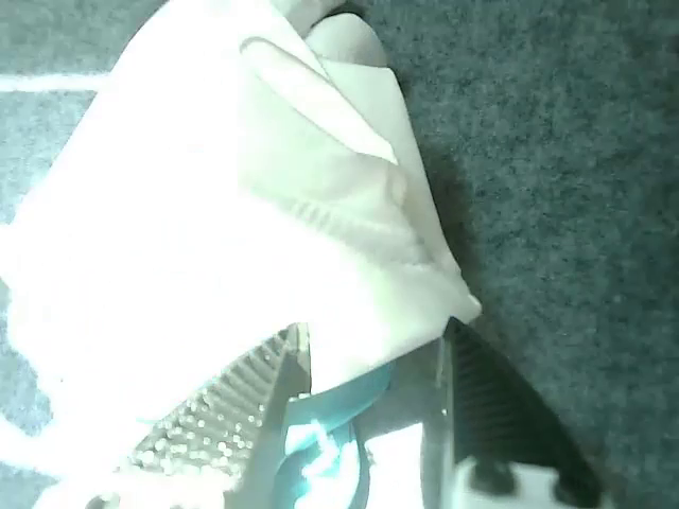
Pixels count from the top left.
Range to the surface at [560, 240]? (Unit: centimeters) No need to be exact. 18 cm
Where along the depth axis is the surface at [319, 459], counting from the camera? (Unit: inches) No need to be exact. 7 in
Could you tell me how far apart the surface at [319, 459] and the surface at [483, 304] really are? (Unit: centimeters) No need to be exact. 9 cm
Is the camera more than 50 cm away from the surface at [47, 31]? no
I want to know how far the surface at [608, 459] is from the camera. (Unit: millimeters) 173 mm
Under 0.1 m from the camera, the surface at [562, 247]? no
